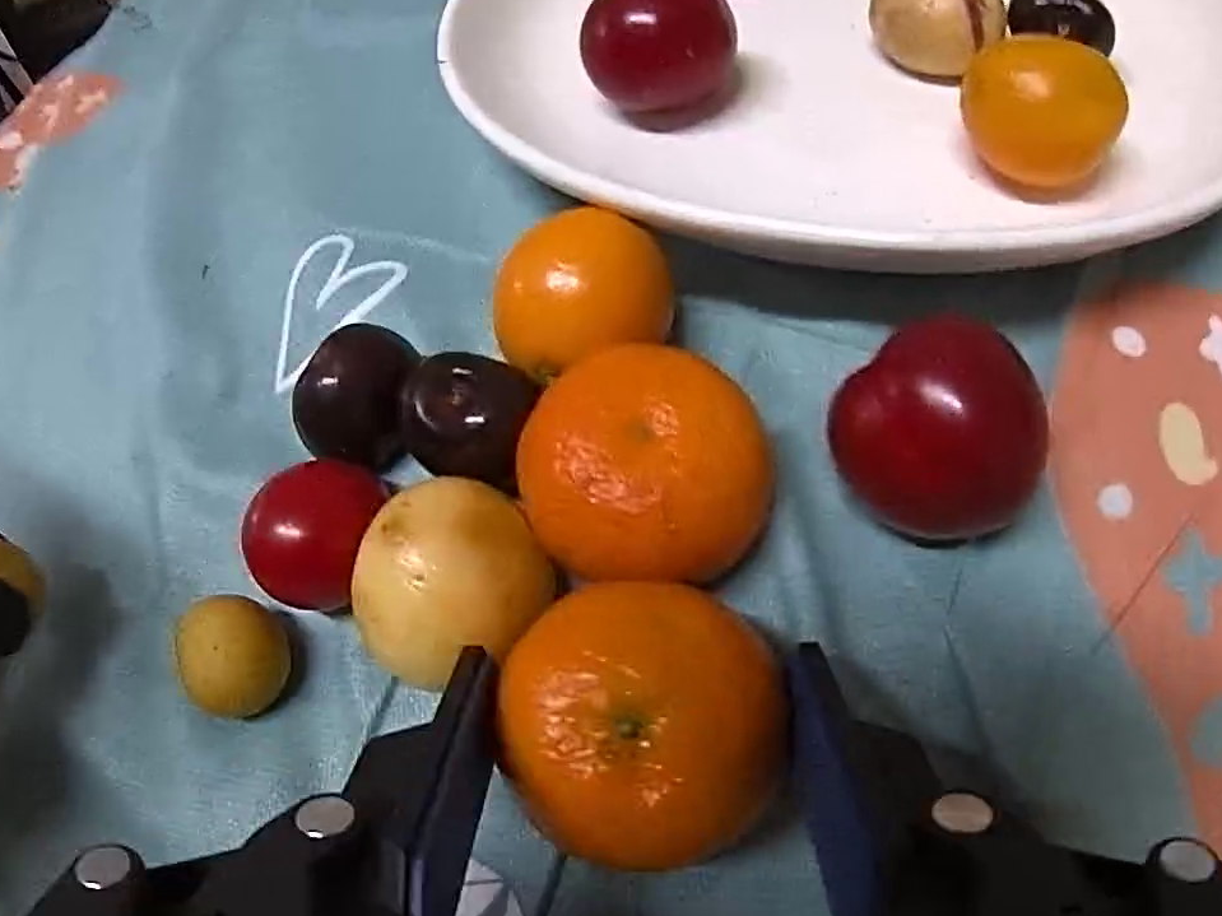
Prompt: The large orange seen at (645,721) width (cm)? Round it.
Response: ~4 cm

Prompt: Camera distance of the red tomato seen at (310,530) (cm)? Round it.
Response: ~14 cm

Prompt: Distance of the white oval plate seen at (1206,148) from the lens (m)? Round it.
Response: ~0.15 m

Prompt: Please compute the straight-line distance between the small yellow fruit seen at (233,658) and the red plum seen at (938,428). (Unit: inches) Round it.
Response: ~5 in

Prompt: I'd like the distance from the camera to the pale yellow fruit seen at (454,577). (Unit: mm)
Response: ~122 mm

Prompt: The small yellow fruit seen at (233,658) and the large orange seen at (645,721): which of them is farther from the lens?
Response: the small yellow fruit

